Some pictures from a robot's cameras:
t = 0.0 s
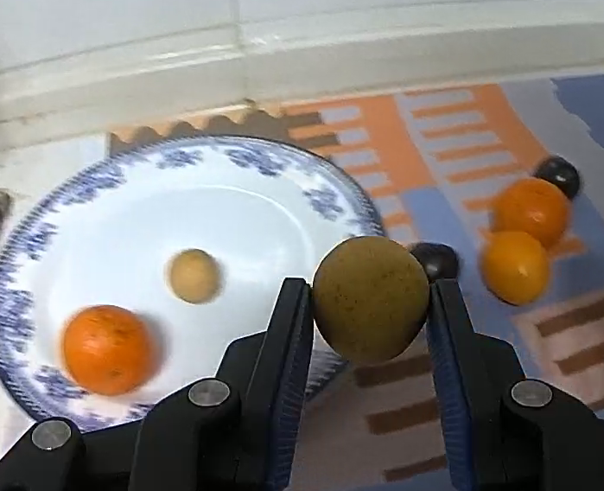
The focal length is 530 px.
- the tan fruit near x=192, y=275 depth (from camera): 24.8 centimetres
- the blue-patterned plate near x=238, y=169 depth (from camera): 32.6 centimetres
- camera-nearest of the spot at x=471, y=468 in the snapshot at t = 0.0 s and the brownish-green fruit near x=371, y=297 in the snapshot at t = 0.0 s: the spot at x=471, y=468 in the snapshot at t = 0.0 s
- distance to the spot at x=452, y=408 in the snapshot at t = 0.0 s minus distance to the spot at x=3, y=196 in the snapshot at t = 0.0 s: -25.8 centimetres
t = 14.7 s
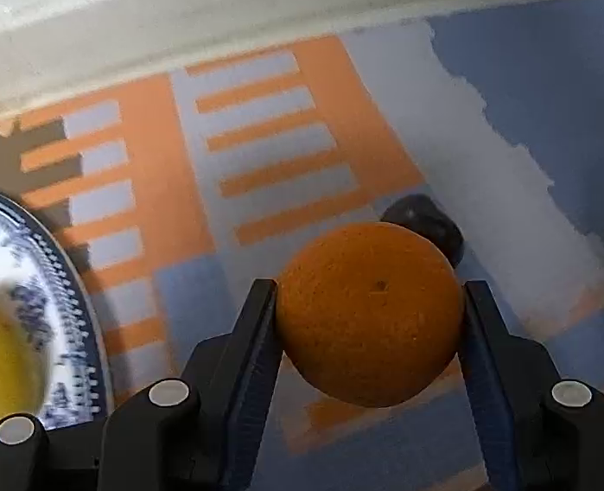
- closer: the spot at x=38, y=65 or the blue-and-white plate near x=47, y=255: the blue-and-white plate near x=47, y=255
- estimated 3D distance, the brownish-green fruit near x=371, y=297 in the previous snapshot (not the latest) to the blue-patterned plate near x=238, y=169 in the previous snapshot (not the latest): 22.7 centimetres
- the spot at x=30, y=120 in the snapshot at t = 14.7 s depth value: 23.0 centimetres
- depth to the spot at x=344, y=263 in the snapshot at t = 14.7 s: 10.1 centimetres
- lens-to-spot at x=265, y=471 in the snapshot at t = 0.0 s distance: 7.7 centimetres
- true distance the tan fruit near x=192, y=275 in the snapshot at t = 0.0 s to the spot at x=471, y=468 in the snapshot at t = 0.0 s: 19.1 centimetres
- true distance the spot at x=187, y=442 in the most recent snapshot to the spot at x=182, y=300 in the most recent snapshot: 10.8 centimetres
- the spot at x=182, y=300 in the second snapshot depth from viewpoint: 18.2 centimetres
